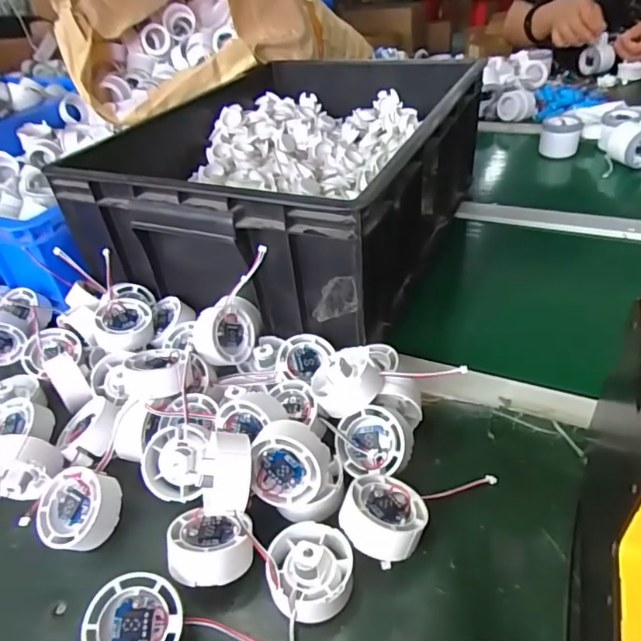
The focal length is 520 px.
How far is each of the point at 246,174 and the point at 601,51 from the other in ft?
3.158

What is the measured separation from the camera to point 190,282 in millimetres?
573

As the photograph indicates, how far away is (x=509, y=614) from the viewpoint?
310 mm

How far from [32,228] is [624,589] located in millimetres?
574

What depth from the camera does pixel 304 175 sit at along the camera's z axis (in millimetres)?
640

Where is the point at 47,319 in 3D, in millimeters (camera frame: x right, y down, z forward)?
(-303, -1, 573)

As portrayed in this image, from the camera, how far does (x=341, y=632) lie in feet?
1.024

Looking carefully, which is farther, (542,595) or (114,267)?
(114,267)

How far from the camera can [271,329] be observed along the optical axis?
1.674 feet

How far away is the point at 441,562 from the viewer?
1.096ft

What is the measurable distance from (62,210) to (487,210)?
53.3 centimetres

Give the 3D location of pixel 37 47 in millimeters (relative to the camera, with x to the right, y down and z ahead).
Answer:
(-895, -863, 1634)

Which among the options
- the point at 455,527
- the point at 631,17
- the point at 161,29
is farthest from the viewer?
the point at 631,17

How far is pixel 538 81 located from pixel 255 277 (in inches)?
35.16

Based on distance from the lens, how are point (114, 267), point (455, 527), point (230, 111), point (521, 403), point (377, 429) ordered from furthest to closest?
point (230, 111) > point (114, 267) > point (521, 403) > point (377, 429) > point (455, 527)

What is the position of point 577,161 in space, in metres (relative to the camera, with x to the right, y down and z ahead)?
(0.436, -0.270, 0.874)

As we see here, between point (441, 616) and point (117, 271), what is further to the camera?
point (117, 271)

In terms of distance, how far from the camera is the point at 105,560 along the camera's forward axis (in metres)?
0.384

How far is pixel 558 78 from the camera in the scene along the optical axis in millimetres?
1092

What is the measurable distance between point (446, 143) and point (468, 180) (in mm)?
156

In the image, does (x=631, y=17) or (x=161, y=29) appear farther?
(x=631, y=17)

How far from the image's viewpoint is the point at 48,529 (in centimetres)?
35.9

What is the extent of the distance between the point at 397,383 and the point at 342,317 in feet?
0.306
